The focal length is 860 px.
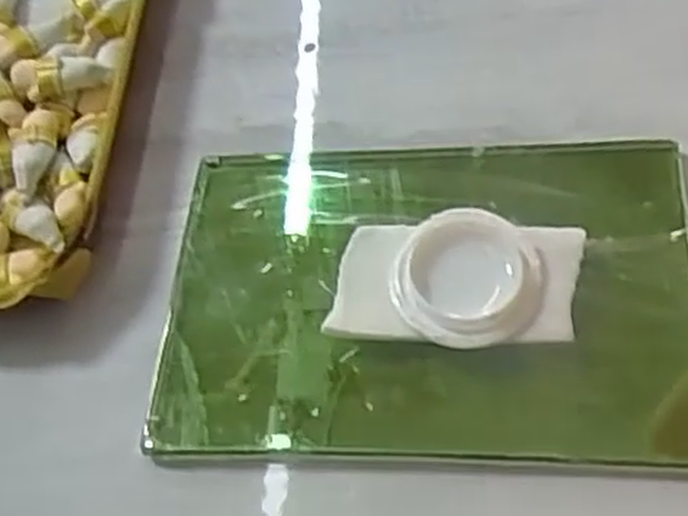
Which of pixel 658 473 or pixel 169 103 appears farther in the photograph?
pixel 169 103

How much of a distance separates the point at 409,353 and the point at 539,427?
27 millimetres

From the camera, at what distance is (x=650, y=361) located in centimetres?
15.6

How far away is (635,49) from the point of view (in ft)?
0.64

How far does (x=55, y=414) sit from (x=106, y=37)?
8.6 cm

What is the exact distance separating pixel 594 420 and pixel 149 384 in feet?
0.27

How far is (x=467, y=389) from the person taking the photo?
158mm

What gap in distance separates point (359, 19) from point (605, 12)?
59 mm

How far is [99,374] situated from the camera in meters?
0.17

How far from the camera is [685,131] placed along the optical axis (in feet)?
0.60

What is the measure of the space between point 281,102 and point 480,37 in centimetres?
5.0

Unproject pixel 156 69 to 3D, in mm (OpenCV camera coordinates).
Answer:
(-44, -44, 203)

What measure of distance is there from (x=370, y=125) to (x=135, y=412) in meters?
0.08

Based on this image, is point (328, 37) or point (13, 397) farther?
point (328, 37)

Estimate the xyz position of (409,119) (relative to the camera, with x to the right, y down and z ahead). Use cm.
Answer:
(1.5, -3.1, 19.2)

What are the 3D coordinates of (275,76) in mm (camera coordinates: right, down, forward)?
(-16, -42, 200)

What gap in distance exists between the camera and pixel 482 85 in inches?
7.72

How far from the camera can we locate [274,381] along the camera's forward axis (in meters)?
0.16

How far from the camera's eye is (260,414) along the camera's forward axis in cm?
15.8

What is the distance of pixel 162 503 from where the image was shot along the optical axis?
157 mm
